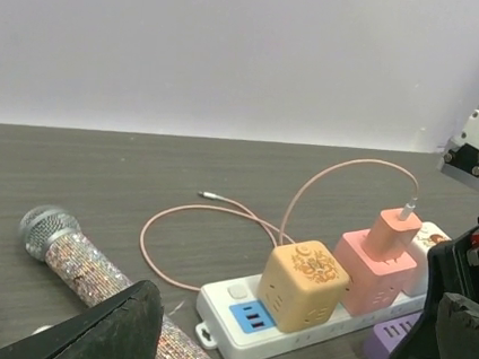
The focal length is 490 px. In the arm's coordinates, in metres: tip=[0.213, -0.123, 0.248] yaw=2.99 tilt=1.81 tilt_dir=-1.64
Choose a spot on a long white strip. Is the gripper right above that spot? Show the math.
Long white strip: at (226, 330)
Going straight down, the gripper lands: below the image
Offset right in the image ≈ -0.001 m
Offset up in the image ≈ 0.183 m
Image right, in the arm's axes = (cos(yaw), sin(yaw)) = (cos(2.99), sin(2.99)) = (-0.989, 0.151)
Image up, in the arm's axes = (-sin(yaw), cos(yaw)) = (-0.151, -0.989)
Move = offset right × image right + offset up × image up = -0.001 × (-0.989, 0.151) + 0.183 × (-0.151, -0.989) = (-0.027, -0.181) m
Target = tip + move = (0.213, -0.123) + (-0.027, -0.181) = (0.186, -0.304) m
Length of the move = √((-0.027)² + (-0.181)²) = 0.183 m
Lined up (within 0.02 m)? 0.183 ≥ 0.02, so no
